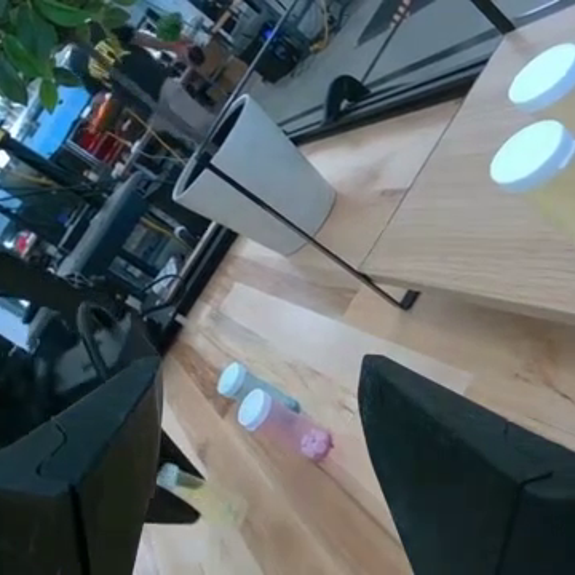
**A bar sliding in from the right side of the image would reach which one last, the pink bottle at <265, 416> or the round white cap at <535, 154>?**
the pink bottle

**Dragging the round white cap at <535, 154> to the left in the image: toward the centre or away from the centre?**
toward the centre

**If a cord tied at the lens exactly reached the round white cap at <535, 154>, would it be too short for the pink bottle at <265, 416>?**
yes

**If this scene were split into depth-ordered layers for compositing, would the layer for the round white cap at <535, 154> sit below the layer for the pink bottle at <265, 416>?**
no

